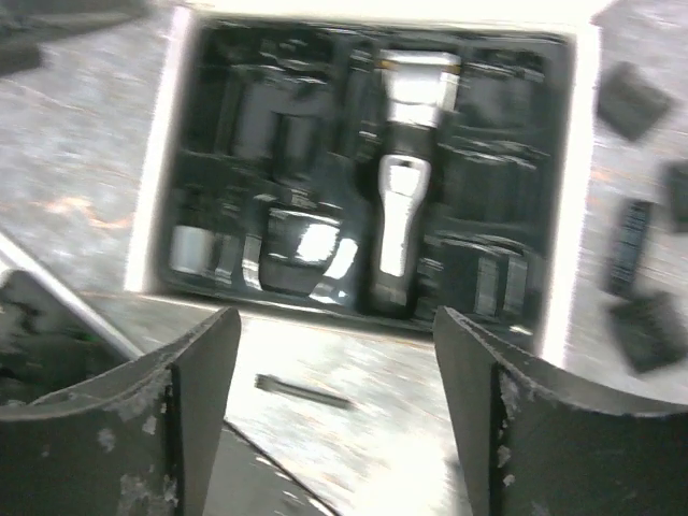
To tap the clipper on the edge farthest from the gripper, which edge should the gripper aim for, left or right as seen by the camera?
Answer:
Right.
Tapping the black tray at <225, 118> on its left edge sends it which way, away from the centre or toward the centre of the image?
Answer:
Toward the centre.
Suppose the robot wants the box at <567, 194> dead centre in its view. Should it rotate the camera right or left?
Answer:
Right.
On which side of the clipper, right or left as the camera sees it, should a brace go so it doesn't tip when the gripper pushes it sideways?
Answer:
Right.
